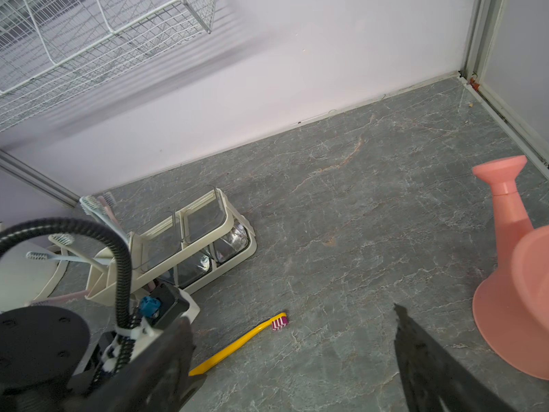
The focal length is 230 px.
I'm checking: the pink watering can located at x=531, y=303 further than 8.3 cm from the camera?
Yep.

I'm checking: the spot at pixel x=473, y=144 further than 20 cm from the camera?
Yep.

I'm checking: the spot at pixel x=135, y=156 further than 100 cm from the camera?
Nope.

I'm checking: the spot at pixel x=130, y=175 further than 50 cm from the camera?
Yep.

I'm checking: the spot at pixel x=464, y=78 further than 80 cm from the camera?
Nope.

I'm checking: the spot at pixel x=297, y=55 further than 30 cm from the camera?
Yep.

